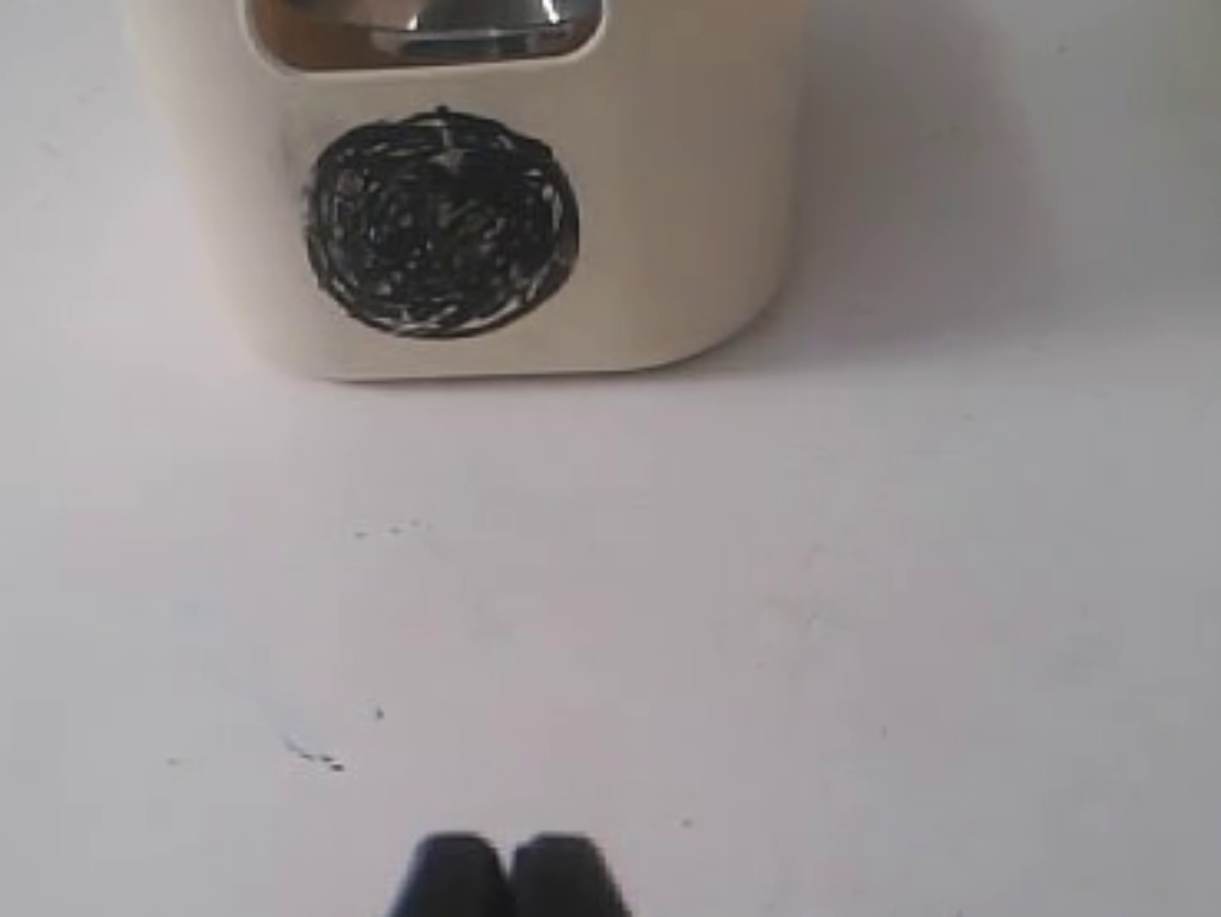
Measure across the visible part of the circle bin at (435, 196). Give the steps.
True size: about 15.5 cm
Edges: (153, 89), (799, 89)
Size in pixels = 799 - 153 = 646 px
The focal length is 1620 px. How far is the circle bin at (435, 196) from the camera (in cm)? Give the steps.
Distance from the camera = focal length * true size / size in pixels = 1620 * 15.5 / 646 = 38.9 cm
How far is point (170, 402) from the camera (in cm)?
44.3
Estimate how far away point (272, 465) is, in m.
0.414
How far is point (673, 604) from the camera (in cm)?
35.7
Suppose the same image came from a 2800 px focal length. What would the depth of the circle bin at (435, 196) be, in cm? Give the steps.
Distance from the camera = focal length * true size / size in pixels = 2800 * 15.5 / 646 = 67.2 cm
